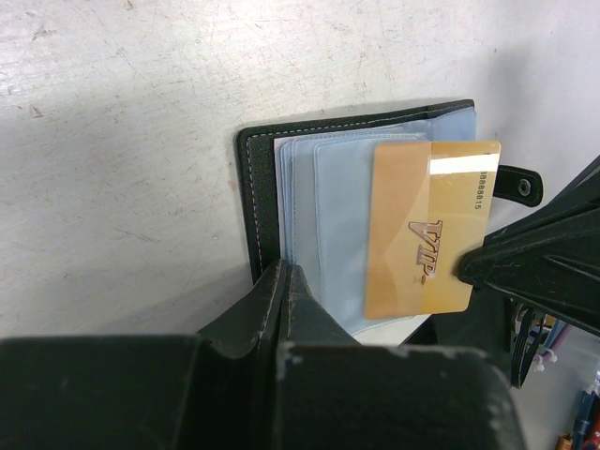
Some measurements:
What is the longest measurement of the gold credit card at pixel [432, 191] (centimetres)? About 7.8 centimetres.
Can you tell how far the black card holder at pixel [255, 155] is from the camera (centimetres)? About 13.4 centimetres.
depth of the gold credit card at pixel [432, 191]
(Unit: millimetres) About 153 millimetres.
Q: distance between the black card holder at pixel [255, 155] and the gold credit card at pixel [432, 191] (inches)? About 2.9 inches.
